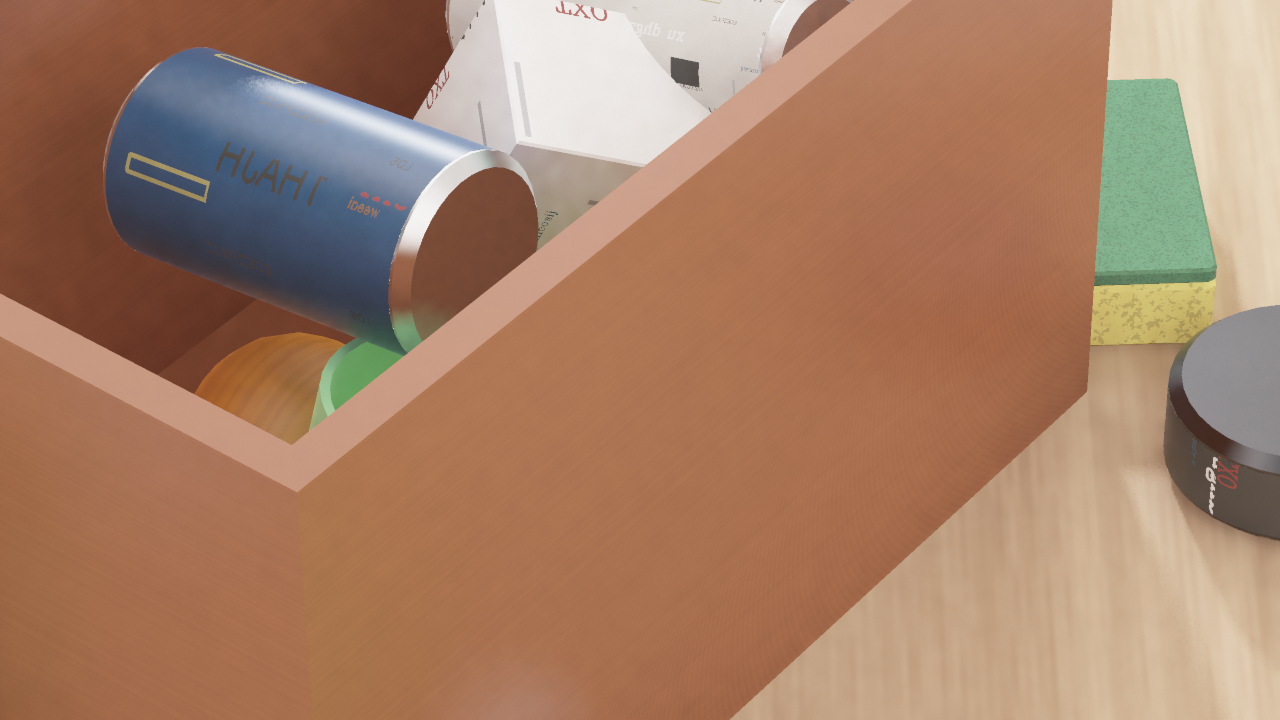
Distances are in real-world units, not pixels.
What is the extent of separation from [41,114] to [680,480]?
24.8 centimetres

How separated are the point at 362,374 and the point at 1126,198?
0.308 meters

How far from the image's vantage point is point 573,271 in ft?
4.373

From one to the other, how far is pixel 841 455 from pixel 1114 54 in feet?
1.064

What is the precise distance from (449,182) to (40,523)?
16.6 cm

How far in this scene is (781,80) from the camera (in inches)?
55.05

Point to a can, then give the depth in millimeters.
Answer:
(312, 198), 1444 millimeters

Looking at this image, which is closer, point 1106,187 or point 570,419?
point 570,419

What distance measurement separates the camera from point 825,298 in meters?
1.458

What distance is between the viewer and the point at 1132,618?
1550 millimetres

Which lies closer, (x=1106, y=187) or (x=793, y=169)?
(x=793, y=169)

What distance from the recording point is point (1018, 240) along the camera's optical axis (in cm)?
154.8

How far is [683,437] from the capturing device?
1.420 meters

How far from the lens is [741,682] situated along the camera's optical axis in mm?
1513

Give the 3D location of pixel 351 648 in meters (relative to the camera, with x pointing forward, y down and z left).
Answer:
(1.317, 0.076, 0.076)

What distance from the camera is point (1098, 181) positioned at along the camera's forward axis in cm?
157.8

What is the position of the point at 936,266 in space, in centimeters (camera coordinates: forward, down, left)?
(150.8, -2.8, -9.0)

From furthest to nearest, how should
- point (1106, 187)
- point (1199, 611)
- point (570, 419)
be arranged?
point (1106, 187), point (1199, 611), point (570, 419)
